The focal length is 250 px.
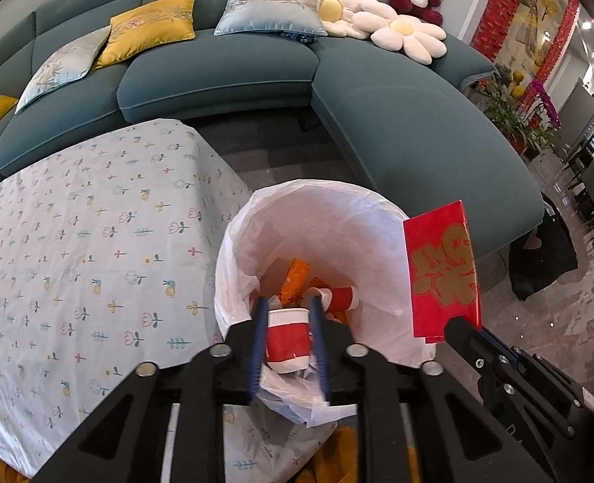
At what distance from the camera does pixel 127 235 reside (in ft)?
0.82

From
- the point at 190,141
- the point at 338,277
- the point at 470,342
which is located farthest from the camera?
the point at 338,277

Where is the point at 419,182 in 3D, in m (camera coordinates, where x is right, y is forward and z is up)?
(0.258, 0.470, 0.122)

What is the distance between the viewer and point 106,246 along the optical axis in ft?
0.78

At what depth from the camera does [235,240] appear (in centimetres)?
23.0

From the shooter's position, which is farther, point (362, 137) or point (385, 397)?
point (362, 137)

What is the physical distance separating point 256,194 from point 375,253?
0.20 metres

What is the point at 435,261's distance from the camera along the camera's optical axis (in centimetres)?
15.7

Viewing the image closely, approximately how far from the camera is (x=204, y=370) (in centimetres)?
6.6

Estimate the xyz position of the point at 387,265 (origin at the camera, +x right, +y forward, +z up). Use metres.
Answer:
(0.130, 0.339, -0.035)

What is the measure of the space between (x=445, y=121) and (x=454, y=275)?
2.188 feet

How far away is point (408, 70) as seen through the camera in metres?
0.74

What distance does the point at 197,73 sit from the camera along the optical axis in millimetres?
617

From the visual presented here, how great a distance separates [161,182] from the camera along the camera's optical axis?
0.29m

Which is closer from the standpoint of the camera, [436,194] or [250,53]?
[436,194]

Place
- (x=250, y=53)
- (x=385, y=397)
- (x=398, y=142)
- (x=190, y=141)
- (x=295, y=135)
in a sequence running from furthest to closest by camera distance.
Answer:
1. (x=295, y=135)
2. (x=250, y=53)
3. (x=398, y=142)
4. (x=190, y=141)
5. (x=385, y=397)

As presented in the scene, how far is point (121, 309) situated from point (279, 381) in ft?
0.58

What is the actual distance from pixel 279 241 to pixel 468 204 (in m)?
0.43

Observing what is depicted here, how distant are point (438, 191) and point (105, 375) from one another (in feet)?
2.04

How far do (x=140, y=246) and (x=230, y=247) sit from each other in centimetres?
12.1

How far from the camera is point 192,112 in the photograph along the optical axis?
74.3cm

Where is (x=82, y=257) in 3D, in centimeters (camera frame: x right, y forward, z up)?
(-26.6, 22.4, -2.1)
